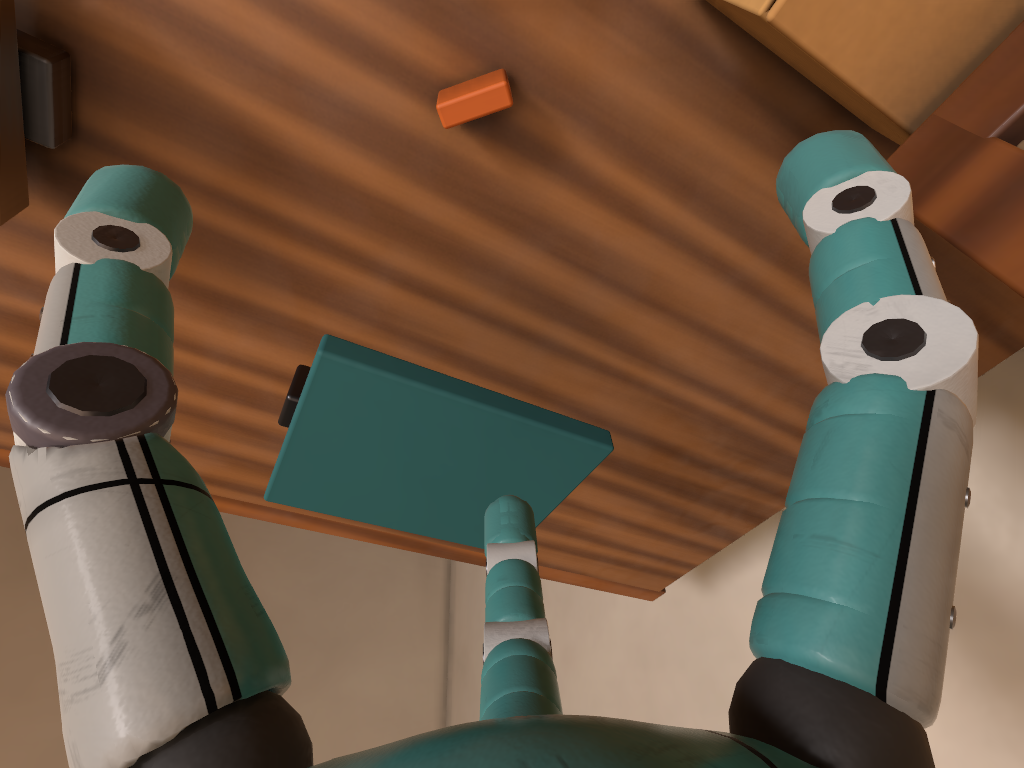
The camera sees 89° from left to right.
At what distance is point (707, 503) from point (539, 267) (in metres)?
0.339

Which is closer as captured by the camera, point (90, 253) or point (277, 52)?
point (90, 253)

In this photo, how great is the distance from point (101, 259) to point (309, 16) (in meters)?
0.234

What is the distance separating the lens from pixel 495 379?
0.408 metres

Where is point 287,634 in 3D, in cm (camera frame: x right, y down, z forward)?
(-64.1, 71.5, 150.1)

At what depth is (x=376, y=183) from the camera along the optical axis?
0.981 ft

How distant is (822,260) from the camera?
2.98 inches

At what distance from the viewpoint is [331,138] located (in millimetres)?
281

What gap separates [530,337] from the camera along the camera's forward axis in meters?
0.381

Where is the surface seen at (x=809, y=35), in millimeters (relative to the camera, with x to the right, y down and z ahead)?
(101, -119, 179)

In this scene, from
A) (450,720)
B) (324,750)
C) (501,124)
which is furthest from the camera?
(450,720)

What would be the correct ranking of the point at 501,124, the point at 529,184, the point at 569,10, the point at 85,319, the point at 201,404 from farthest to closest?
the point at 201,404 > the point at 529,184 > the point at 501,124 > the point at 569,10 > the point at 85,319

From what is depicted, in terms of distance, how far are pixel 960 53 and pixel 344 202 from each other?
28.2 cm

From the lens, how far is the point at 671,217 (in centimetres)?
32.3

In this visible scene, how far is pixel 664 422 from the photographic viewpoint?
0.454 m

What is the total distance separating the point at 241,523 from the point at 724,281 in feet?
5.592

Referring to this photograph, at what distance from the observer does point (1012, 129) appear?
16.9 centimetres

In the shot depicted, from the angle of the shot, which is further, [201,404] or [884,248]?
[201,404]

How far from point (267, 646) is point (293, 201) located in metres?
0.302

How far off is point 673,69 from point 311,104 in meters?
0.186

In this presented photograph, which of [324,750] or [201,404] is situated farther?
[324,750]

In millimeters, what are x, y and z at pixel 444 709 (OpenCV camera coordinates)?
(-201, 971, 1569)

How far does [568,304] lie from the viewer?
0.363 m
